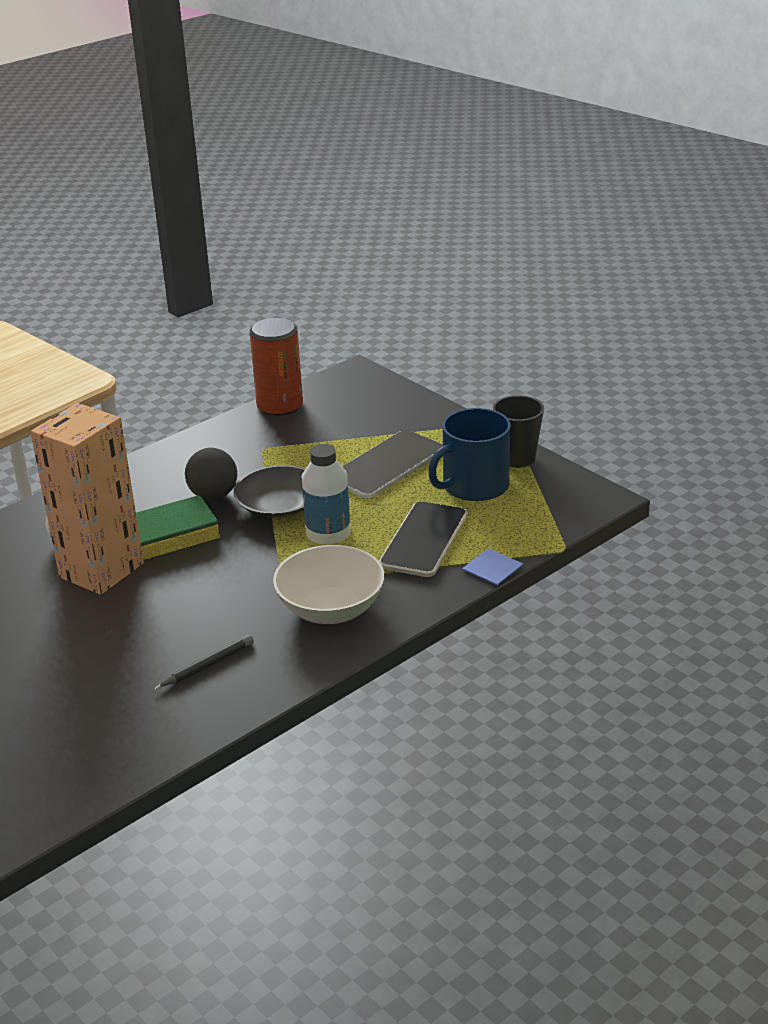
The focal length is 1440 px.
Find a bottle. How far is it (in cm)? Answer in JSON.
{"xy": [326, 497], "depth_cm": 169.6}
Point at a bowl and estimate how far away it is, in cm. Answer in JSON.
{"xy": [271, 491], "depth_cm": 182.9}
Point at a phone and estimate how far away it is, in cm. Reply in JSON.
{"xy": [389, 463], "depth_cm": 186.8}
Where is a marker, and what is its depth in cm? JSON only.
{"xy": [208, 661], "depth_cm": 154.5}
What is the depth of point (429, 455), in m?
1.881
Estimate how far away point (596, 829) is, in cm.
231.2
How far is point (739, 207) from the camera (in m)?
4.465
